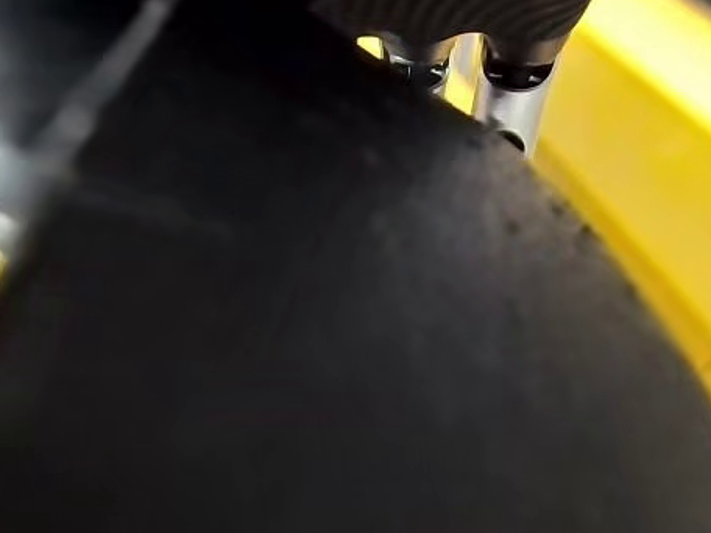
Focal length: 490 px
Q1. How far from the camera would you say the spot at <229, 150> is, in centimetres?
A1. 5 cm

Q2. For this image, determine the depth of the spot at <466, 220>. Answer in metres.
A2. 0.06 m

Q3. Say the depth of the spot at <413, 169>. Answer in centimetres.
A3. 6 cm

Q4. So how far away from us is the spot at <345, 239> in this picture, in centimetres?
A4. 5 cm

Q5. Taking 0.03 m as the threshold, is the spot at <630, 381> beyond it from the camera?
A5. Yes

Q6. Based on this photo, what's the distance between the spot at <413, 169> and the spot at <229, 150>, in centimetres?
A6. 2 cm

